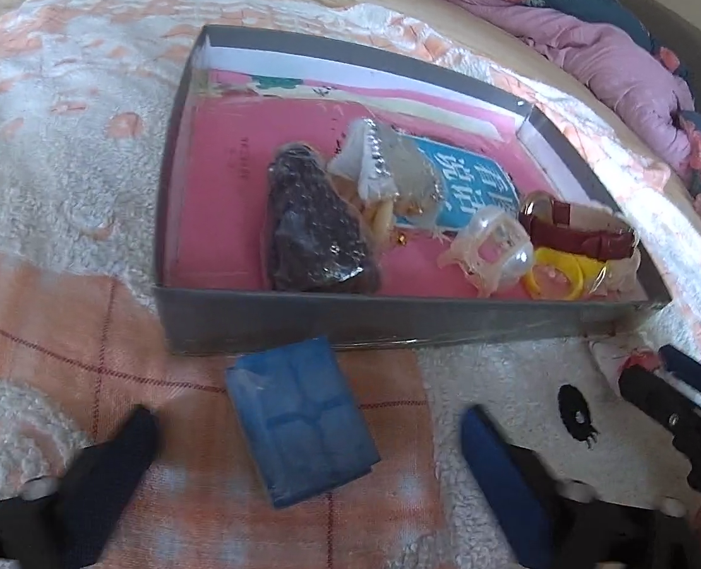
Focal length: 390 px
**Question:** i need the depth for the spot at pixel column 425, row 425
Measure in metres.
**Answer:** 0.133

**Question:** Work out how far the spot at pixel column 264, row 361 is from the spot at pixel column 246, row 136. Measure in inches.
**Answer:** 5.7

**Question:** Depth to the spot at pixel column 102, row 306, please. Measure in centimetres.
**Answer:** 11.8

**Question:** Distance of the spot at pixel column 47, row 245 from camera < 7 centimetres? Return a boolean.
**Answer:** false

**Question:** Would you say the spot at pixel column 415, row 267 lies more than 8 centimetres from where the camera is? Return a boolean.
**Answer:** true

